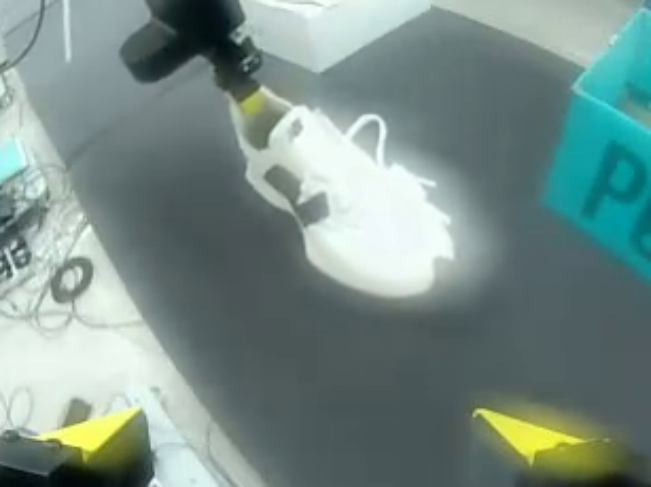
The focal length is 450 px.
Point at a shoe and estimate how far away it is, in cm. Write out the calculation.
Position in the image: (374, 229)
Edge pixels: (286, 112), (423, 291)
Size in the image = sqrt((423 - 286)^2 + (291 - 112)^2) = 225 px
True size ≈ 20.2 cm
Distance = focal length * true size / size in the image = 450 * 20.2 / 225 = 40.4 cm
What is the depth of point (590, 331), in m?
0.36
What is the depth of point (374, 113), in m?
0.57
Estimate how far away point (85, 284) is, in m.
1.48
